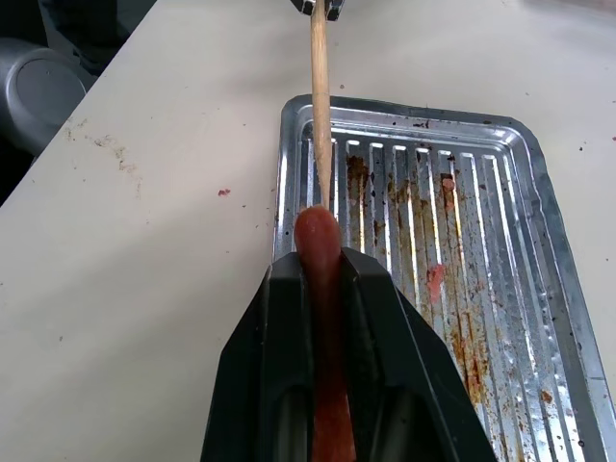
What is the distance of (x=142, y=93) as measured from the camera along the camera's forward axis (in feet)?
0.653

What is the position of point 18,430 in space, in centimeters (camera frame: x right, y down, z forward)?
(-10.4, 7.3, 13.8)

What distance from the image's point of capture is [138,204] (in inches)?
6.94

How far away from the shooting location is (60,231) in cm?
16.6

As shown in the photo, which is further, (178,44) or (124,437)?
(178,44)

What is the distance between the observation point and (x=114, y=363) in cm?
14.9

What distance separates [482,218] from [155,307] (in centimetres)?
16.1

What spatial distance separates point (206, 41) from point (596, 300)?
249 mm

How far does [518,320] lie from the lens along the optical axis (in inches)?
6.78

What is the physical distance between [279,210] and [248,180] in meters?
0.026

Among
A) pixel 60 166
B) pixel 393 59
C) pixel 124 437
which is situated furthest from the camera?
pixel 393 59

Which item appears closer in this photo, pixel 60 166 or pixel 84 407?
pixel 84 407

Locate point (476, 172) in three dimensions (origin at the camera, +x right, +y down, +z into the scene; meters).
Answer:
(0.092, -0.031, 0.199)

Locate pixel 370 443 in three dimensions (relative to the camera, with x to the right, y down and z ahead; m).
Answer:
(0.011, 0.036, 0.064)

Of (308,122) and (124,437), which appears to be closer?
(124,437)

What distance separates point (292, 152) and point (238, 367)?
0.449 feet

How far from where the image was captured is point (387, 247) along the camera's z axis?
0.582 feet

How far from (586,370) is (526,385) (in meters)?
0.026

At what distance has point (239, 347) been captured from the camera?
0.066 meters

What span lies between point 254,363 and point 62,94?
33.9 cm

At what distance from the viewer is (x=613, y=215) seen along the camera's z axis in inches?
8.32

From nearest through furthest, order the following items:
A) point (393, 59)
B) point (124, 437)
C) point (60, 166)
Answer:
1. point (124, 437)
2. point (60, 166)
3. point (393, 59)

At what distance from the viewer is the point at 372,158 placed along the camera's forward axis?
0.194m
